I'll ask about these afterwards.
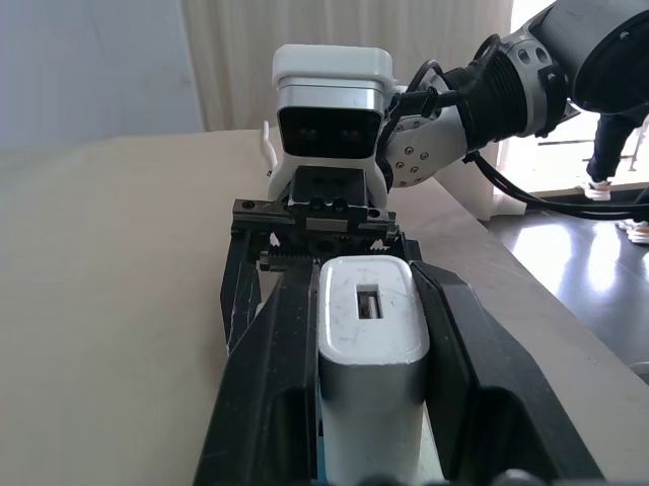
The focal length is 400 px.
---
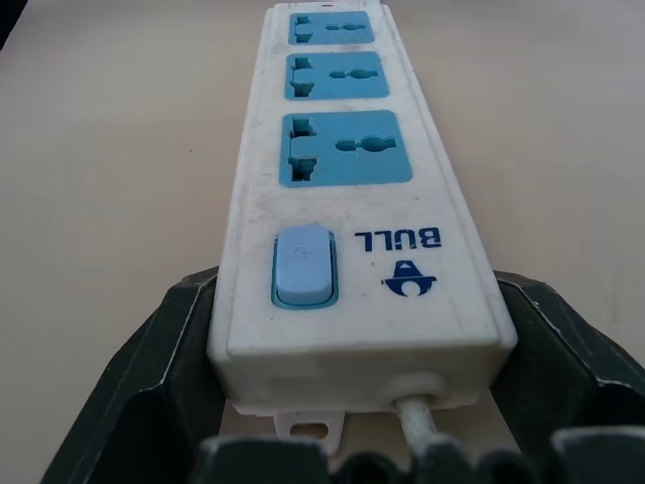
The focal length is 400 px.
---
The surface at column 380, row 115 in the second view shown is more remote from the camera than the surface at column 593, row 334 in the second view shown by five centimetres.
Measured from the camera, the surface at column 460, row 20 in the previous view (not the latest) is one hundred twenty-four centimetres away.
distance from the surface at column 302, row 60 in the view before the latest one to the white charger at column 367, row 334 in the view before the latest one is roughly eleven centimetres
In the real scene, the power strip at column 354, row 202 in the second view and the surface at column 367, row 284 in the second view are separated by two centimetres, point to point.
